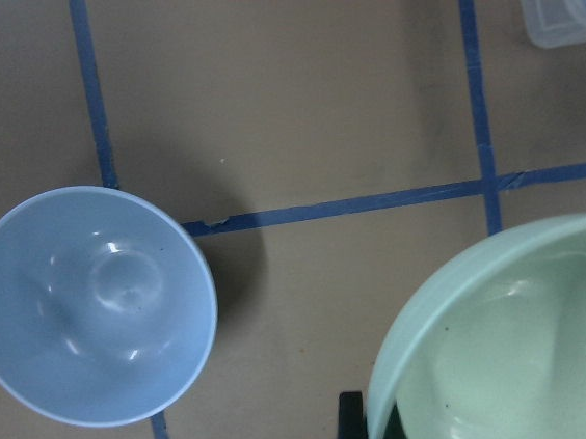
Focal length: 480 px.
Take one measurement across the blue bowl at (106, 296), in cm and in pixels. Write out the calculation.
Real size ≈ 13.7 cm
Edges: (105, 189), (105, 426)
Apparent size = 426 − 189 = 237 px
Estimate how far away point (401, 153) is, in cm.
31.8
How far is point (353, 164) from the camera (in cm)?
31.8
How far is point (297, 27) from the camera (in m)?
0.31
